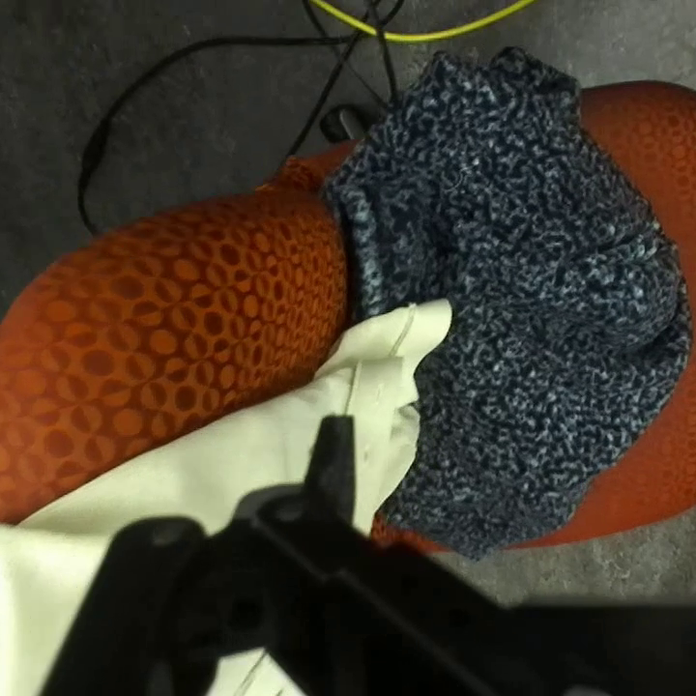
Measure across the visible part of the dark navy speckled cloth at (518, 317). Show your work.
Actual size ≈ 45.3 cm
Edge pixels: (471, 65), (558, 528)
Size in the image = √((558 - 471)² + (528 - 65)²) = 471 px
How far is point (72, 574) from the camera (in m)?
0.29
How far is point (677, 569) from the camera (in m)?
1.42
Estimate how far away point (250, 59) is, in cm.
115.0
